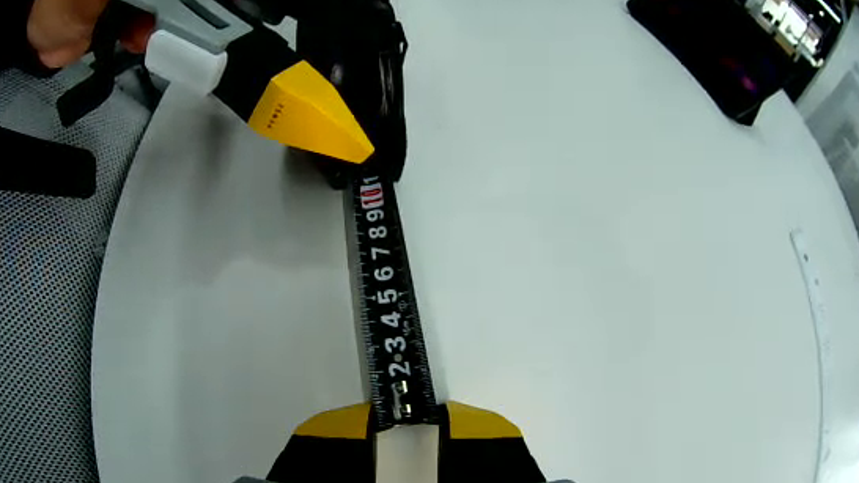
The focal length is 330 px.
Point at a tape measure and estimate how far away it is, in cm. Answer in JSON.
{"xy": [401, 395], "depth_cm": 10.9}
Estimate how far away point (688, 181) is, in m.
0.18
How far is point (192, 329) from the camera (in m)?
0.14
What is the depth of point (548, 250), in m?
0.16
